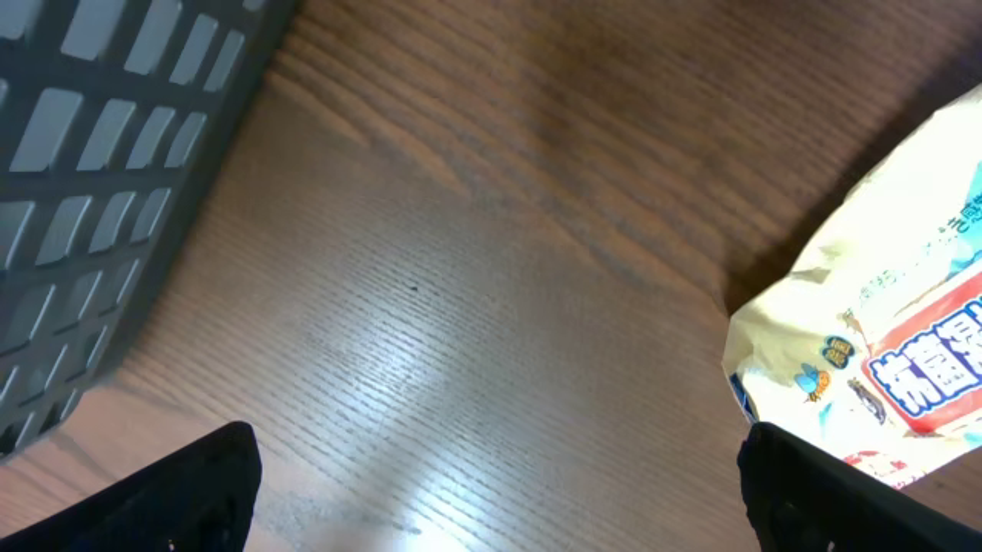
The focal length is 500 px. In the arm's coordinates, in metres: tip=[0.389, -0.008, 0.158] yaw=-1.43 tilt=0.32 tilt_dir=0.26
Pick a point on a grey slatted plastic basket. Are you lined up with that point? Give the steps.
Grey slatted plastic basket: pixel (131, 74)
Spot straight below the gripper: (504, 298)
Gap right in the image: about -0.117 m
Gap up in the image: about 0.087 m
Image right, in the arm's axes = (cos(yaw), sin(yaw)) = (cos(-1.43), sin(-1.43)) = (0.140, -0.990)
Image up, in the arm's axes = (-sin(yaw), cos(yaw)) = (0.990, 0.140)
Move = gap right * image right + gap up * image up = -0.117 * (0.140, -0.990) + 0.087 * (0.990, 0.140) = (0.070, 0.128) m
Goal = tip + move = (0.389, -0.008) + (0.070, 0.128) = (0.459, 0.120) m
Distance to move = sqrt(0.070^2 + 0.128^2) = 0.146 m
Lined up (within 0.02 m)? 0.146 >= 0.02, so no
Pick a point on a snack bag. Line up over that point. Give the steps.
Snack bag: pixel (853, 353)
Spot straight below the gripper: (504, 298)
Gap right in the image: about 0.154 m
Gap up in the image: about -0.014 m
Image right, in the arm's axes = (cos(yaw), sin(yaw)) = (cos(-1.43), sin(-1.43)) = (0.140, -0.990)
Image up, in the arm's axes = (-sin(yaw), cos(yaw)) = (0.990, 0.140)
Move = gap right * image right + gap up * image up = 0.154 * (0.140, -0.990) + (-0.014) * (0.990, 0.140) = (0.008, -0.154) m
Goal = tip + move = (0.389, -0.008) + (0.008, -0.154) = (0.397, -0.162) m
Distance to move = sqrt(0.008^2 + (-0.154)^2) = 0.154 m
Lined up before moving (within 0.02 m)? 0.154 >= 0.02, so no
